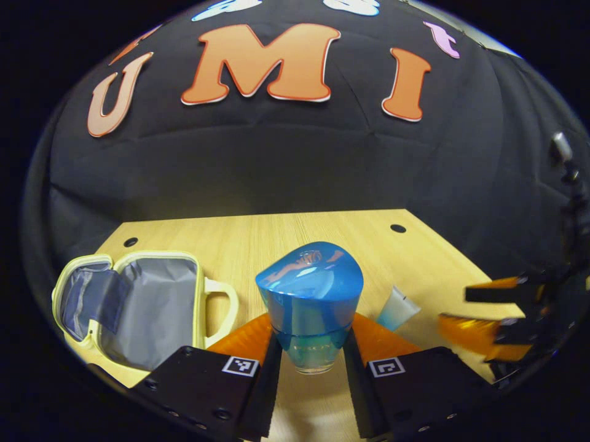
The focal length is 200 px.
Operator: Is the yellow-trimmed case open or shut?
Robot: Open
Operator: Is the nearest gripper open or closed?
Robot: It is partly open, with its fingers around a blue-topped object.
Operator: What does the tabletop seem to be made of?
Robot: It seems to be made of light-coloured wood or a wood-effect laminate.
Operator: Tell me the distance from the viewpoint to the blue-capped bottle near (309, 301). In meters, please.
Robot: 0.071 m
Operator: quick q: the spot at pixel (335, 318) under 0.15 m from the cam?
Robot: Yep
